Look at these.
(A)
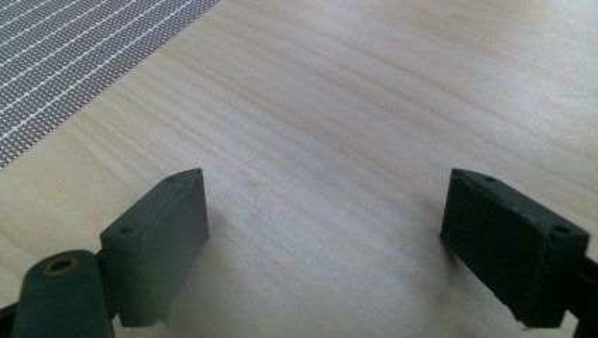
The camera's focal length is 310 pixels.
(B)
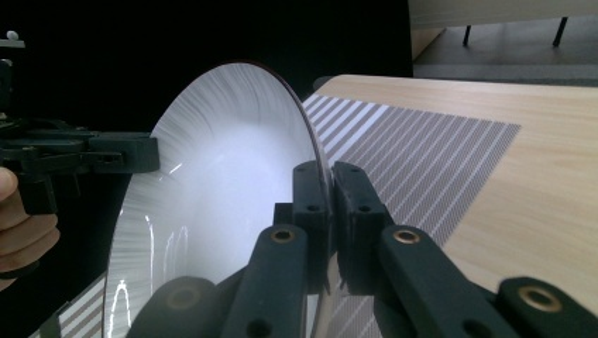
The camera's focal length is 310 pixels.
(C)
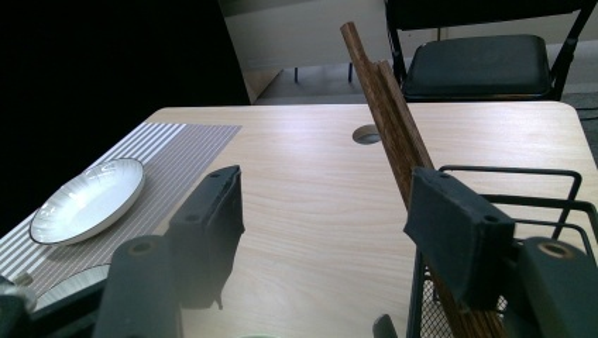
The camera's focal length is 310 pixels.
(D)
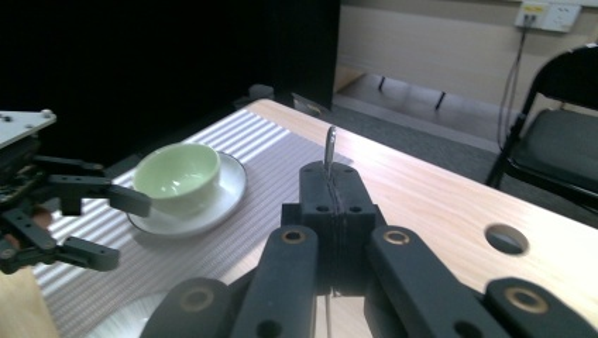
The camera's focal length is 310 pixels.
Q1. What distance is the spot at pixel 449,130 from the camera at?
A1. around 1.697 meters

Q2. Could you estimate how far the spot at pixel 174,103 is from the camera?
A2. around 1.493 meters

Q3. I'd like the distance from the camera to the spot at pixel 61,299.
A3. around 0.372 meters

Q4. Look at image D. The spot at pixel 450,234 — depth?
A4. around 0.404 meters

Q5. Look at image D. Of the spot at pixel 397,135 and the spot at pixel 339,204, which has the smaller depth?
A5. the spot at pixel 339,204

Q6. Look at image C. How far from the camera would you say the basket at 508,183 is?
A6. around 0.330 meters

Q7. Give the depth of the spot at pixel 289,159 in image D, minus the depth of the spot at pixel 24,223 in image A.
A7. 0.444 meters

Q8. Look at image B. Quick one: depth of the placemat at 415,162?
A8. around 0.314 meters

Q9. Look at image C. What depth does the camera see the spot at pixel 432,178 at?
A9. around 0.092 meters

